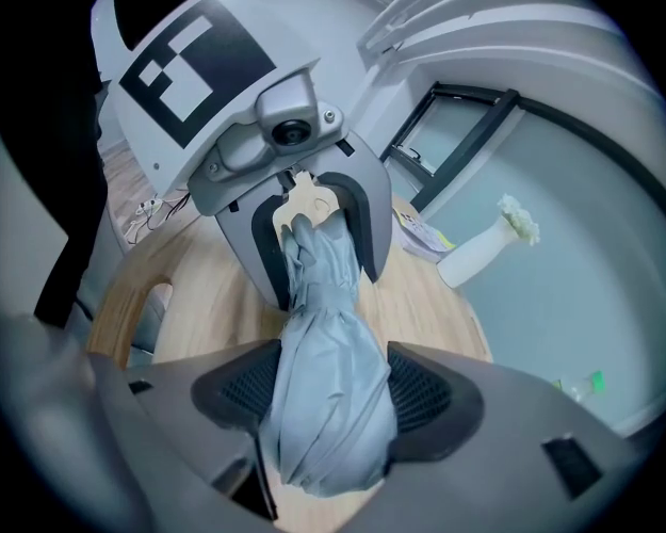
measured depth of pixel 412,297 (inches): 12
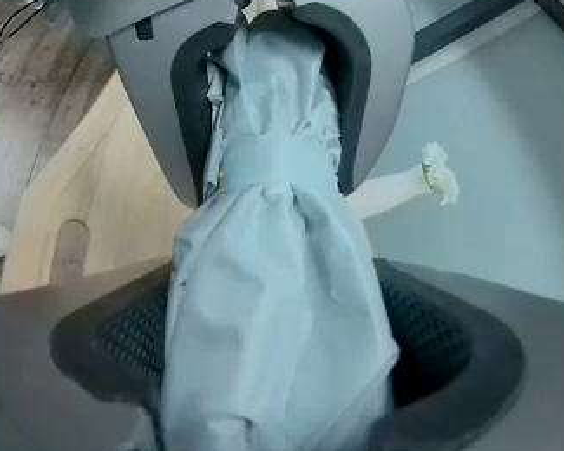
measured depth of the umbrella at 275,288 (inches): 3
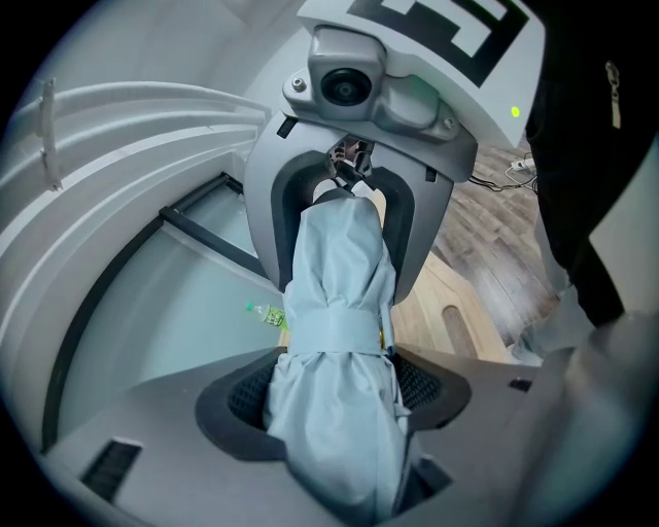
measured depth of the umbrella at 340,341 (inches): 3
